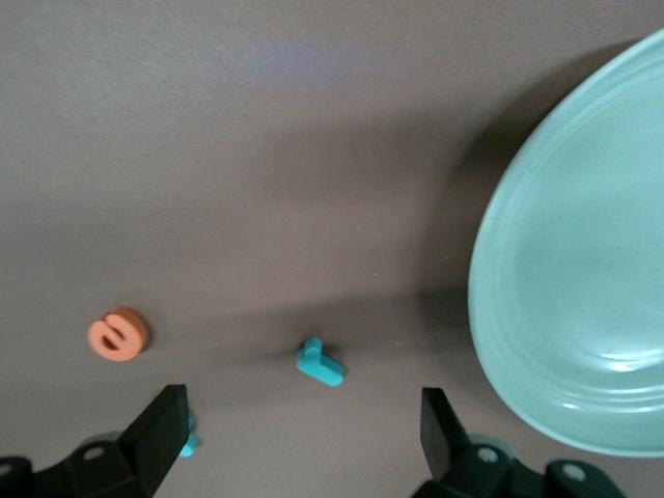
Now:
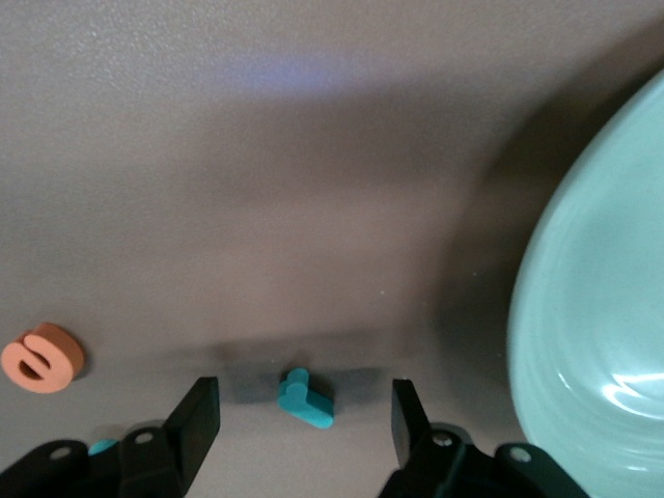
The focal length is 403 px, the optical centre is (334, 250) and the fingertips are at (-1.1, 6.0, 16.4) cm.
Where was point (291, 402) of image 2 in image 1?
[308, 364]
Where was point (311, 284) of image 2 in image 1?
[322, 269]
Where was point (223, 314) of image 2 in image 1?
[255, 295]
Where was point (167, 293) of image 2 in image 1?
[212, 279]
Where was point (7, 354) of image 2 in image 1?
[93, 329]
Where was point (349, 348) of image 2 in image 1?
[352, 319]
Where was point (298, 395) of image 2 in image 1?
[314, 359]
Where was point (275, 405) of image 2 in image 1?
[295, 367]
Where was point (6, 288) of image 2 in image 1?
[93, 280]
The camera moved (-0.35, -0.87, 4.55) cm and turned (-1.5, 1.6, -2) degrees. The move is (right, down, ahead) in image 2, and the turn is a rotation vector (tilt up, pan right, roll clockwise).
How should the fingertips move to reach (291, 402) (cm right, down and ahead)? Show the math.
In image 1: (308, 364)
Lens distortion: small
With the camera's turn undone = (308, 364) rotated by (1.5, -1.6, 2) degrees = (293, 352)
Disparity in y = 352 − 402 = -50 px
Pixels from centre = 352 − 250 = 102 px
Depth = (focal length × move down − pixels from centre × move ahead) / disparity = (403 × (-0.87) − 102 × 4.55) / (-50) = (-350.61 − 464.1) / (-50) = -814.71 / (-50) = 16.3 cm
Right of the camera = (x − centre x) × depth / focal length = (291 − 334) × 16.3 / 403 = -1.7 cm
Down from the camera = (y − centre y) × depth / focal length = (402 − 250) × 16.3 / 403 = 6.1 cm
Offset = (right, down, depth) − fingertips = (-1.7, 6.1, 16.3) − (-1.1, 6.0, 16.4) = (-0.6, 0.1, -0.1) cm
Between the fingers? yes
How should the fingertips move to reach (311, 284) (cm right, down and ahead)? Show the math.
In image 1: (322, 269)
Lens distortion: small
With the camera's turn undone = (322, 269) rotated by (1.5, -1.6, 2) degrees = (310, 258)
Disparity in y = 258 − 284 = -26 px
Pixels from centre = 258 − 250 = 8 px
Depth = (focal length × move down − pixels from centre × move ahead) / disparity = (403 × (-0.87) − 8 × 4.55) / (-26) = (-350.61 − 36.4) / (-26) = -387.01 / (-26) = 14.9 cm
Right of the camera = (x − centre x) × depth / focal length = (311 − 334) × 14.9 / 403 = -0.9 cm
Down from the camera = (y − centre y) × depth / focal length = (284 − 250) × 14.9 / 403 = 1.3 cm
Offset = (right, down, depth) − fingertips = (-0.9, 1.3, 14.9) − (-1.1, 6.0, 16.4) = (0.2, -4.7, -1.5) cm
Between the fingers? no
